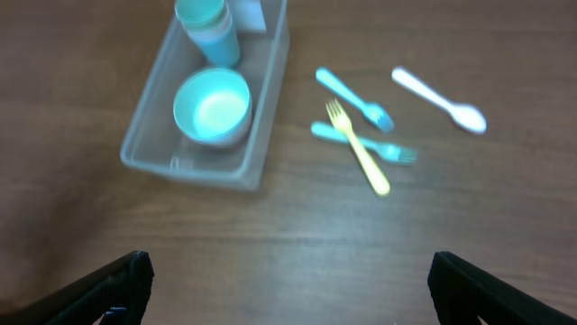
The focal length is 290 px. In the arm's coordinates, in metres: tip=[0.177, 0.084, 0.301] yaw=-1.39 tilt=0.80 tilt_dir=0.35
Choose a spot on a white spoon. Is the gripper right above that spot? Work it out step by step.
White spoon: at (465, 114)
Spot straight below the gripper: (326, 271)
Offset right in the image ≈ 0.208 m
Offset up in the image ≈ 0.213 m
Image right, in the arm's axes = (cos(yaw), sin(yaw)) = (cos(-1.39), sin(-1.39)) = (0.180, -0.984)
Image up, in the arm's axes = (-sin(yaw), cos(yaw)) = (0.984, 0.180)
Move = offset right × image right + offset up × image up = 0.208 × (0.180, -0.984) + 0.213 × (0.984, 0.180) = (0.247, -0.166) m
Goal = tip + move = (0.177, 0.084) + (0.247, -0.166) = (0.424, -0.082) m
Length of the move = √(0.247² + (-0.166)²) = 0.298 m
Lined up (within 0.02 m)? 0.298 ≥ 0.02, so no
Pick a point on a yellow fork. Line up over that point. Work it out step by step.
Yellow fork: at (337, 114)
Spot straight below the gripper: (326, 271)
Offset right in the image ≈ 0.026 m
Offset up in the image ≈ 0.228 m
Image right, in the arm's axes = (cos(yaw), sin(yaw)) = (cos(-1.39), sin(-1.39)) = (0.180, -0.984)
Image up, in the arm's axes = (-sin(yaw), cos(yaw)) = (0.984, 0.180)
Move = offset right × image right + offset up × image up = 0.026 × (0.180, -0.984) + 0.228 × (0.984, 0.180) = (0.229, 0.015) m
Goal = tip + move = (0.177, 0.084) + (0.229, 0.015) = (0.406, 0.099) m
Length of the move = √(0.229² + 0.015²) = 0.229 m
Lined up before moving (within 0.02 m)? 0.229 ≥ 0.02, so no
